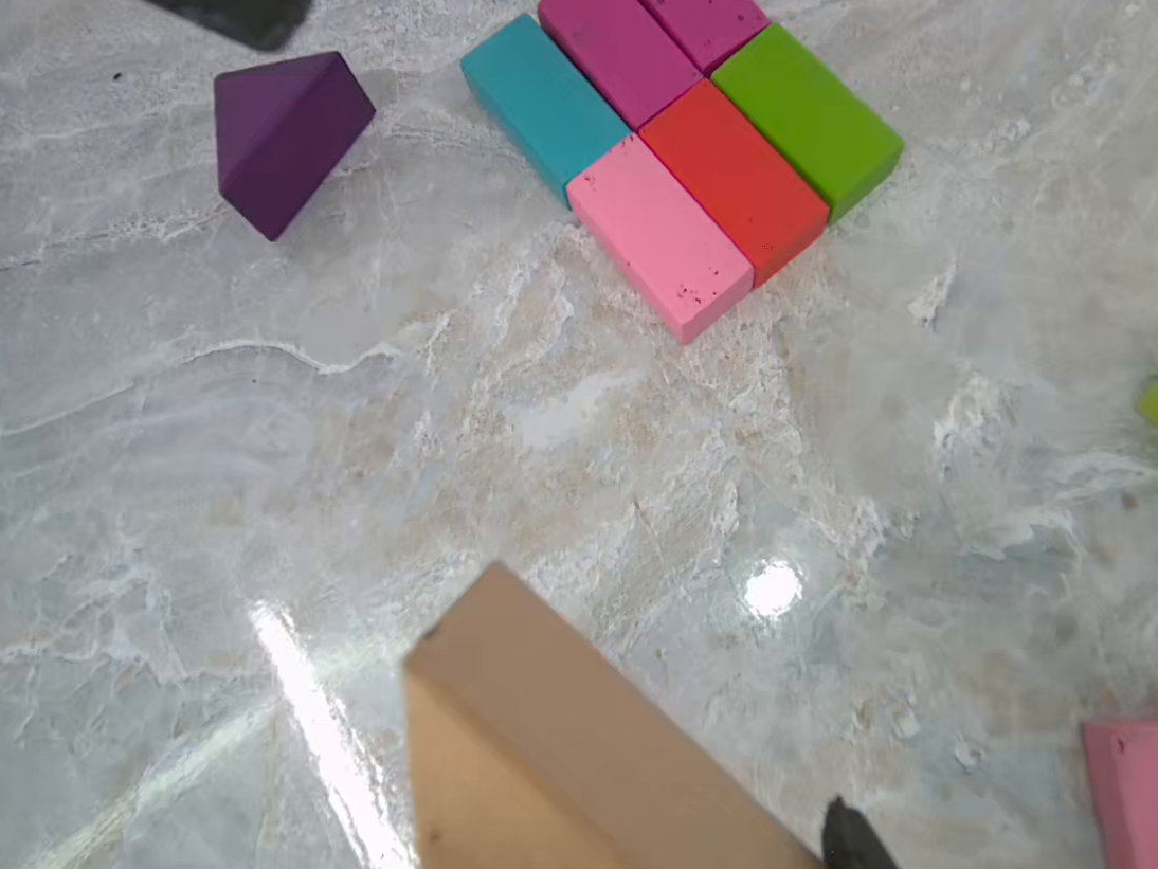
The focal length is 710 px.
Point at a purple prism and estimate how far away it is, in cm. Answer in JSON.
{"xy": [290, 130], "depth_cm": 23.0}
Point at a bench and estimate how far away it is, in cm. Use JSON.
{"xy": [31, 460], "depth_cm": 23.2}
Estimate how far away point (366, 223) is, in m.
0.25
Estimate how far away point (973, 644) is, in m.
0.20
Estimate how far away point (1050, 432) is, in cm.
21.5
